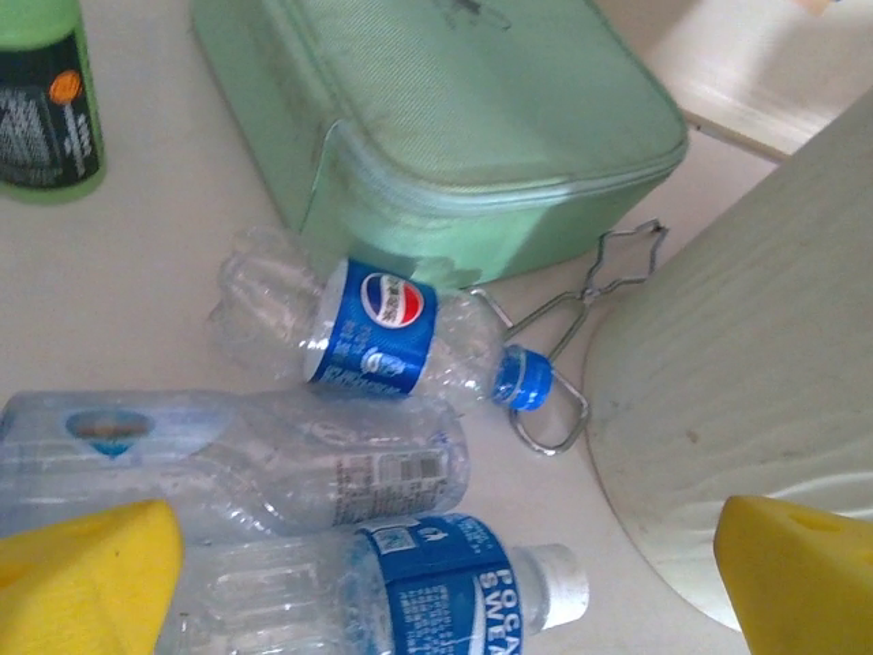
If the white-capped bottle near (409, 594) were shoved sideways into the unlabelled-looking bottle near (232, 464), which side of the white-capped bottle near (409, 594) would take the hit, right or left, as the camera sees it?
left
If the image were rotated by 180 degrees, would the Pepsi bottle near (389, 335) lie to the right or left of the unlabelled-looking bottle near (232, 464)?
left
